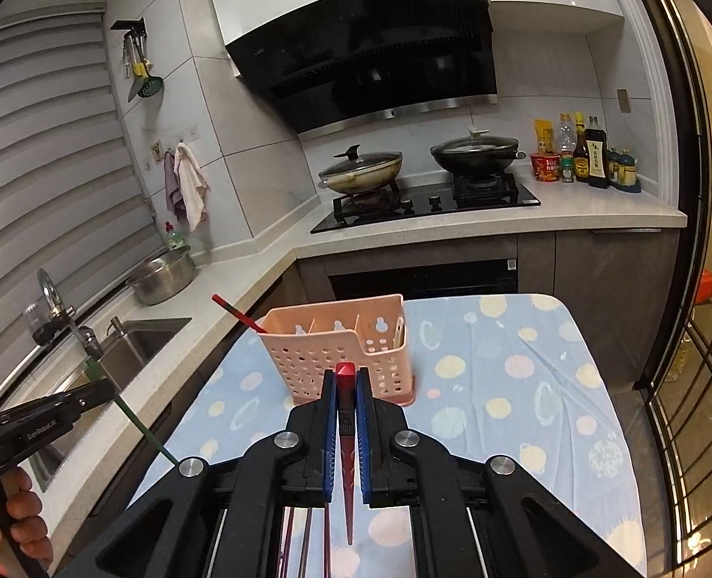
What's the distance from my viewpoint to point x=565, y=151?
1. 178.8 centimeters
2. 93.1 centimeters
2
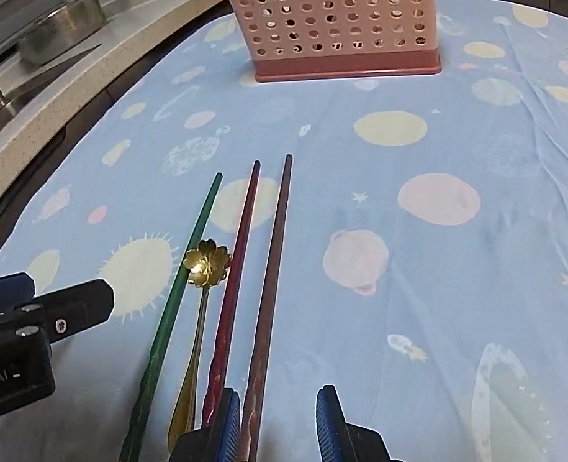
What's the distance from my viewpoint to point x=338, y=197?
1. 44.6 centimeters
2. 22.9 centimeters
2
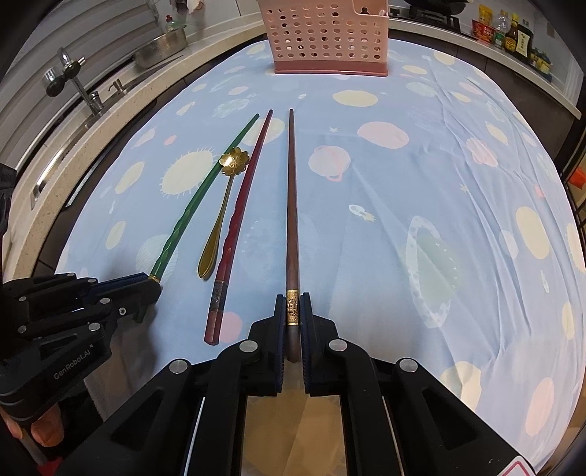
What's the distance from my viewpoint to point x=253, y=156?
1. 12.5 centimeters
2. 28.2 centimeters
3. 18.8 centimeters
3
